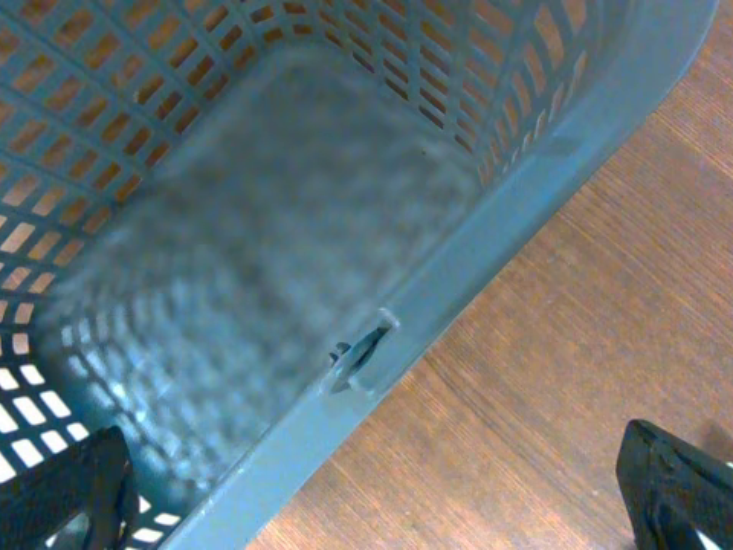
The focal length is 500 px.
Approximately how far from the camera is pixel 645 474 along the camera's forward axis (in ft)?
0.273

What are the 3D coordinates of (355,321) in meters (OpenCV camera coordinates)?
(-0.009, 0.036, 0.386)

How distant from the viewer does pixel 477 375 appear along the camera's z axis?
39.1 cm

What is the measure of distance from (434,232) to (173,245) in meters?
0.216

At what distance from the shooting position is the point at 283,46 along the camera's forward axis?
42.1cm

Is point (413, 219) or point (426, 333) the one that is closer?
point (426, 333)

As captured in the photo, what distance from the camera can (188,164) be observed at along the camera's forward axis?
421 millimetres

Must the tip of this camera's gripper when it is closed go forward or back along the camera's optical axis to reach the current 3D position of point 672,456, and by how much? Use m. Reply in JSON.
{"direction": "back", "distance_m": 0.017}

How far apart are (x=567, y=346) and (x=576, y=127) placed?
280 millimetres

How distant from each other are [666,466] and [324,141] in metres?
0.368

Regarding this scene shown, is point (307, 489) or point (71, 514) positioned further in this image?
point (307, 489)

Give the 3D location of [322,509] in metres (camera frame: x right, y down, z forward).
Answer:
(-0.035, 0.189, 0.399)

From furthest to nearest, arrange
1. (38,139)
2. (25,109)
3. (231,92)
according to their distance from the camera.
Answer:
1. (231,92)
2. (38,139)
3. (25,109)

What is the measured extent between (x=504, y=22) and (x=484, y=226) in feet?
0.491

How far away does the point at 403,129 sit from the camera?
1.303 feet

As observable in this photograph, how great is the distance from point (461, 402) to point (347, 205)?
0.181 metres

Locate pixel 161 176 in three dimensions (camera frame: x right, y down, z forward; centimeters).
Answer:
(-17.3, -8.3, 42.1)

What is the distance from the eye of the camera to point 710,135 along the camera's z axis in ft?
1.256

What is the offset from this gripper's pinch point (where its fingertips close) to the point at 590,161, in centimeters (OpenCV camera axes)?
(6.1, -6.6, 4.1)

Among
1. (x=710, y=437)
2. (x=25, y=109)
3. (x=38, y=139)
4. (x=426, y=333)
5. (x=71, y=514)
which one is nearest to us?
(x=71, y=514)

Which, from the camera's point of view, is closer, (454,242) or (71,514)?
(71,514)

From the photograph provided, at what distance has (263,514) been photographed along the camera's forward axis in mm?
139

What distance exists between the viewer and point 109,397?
41.1 cm

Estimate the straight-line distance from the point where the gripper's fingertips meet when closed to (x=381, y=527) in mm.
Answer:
338

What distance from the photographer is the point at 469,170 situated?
382 millimetres

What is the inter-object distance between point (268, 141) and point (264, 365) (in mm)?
184

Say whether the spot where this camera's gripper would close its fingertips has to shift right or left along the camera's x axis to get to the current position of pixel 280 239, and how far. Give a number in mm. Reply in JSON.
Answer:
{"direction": "left", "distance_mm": 71}
